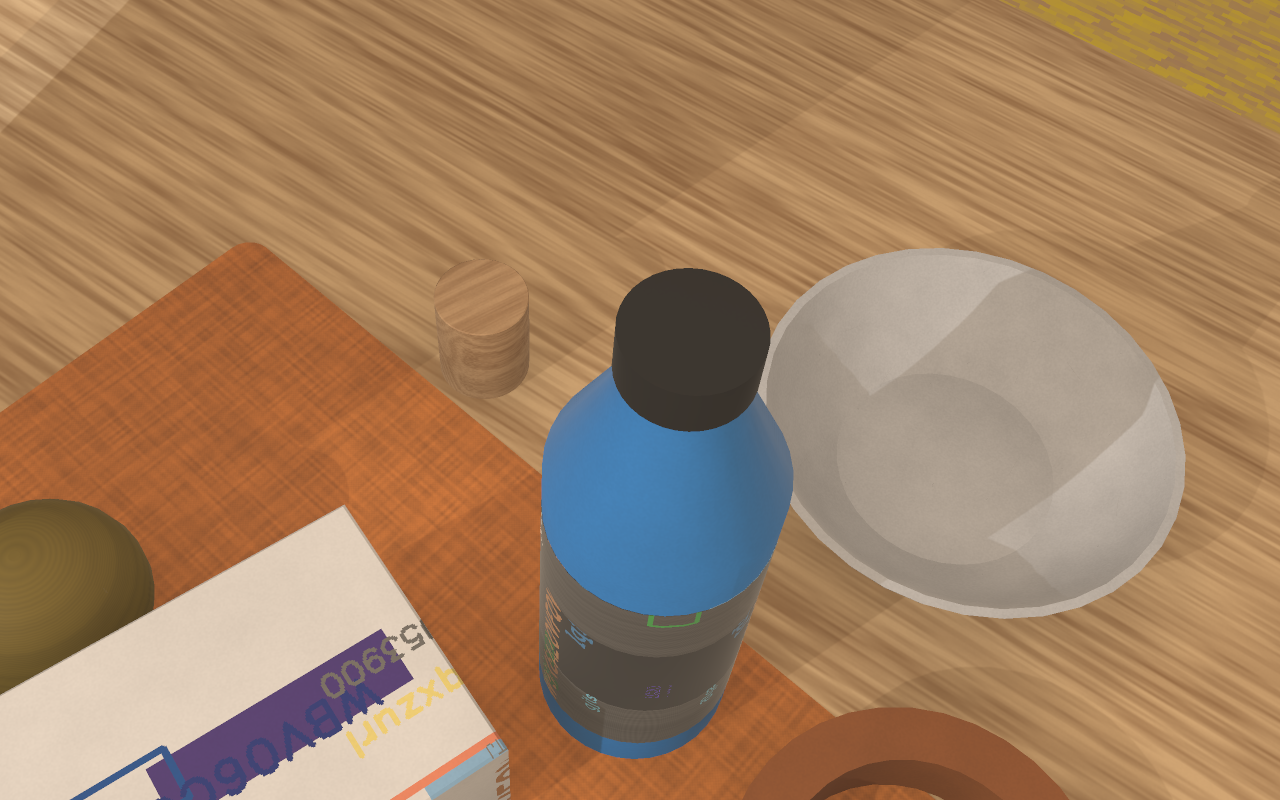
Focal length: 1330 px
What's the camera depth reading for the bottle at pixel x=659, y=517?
10.8 inches
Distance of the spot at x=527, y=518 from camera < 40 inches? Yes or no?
yes
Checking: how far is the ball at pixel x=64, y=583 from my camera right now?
13.8 inches
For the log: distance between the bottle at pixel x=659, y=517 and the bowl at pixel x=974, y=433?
8.3 inches
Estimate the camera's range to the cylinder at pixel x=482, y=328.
16.6 inches
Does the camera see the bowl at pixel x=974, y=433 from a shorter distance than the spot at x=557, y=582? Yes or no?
no
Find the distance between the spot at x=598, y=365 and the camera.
18.2 inches
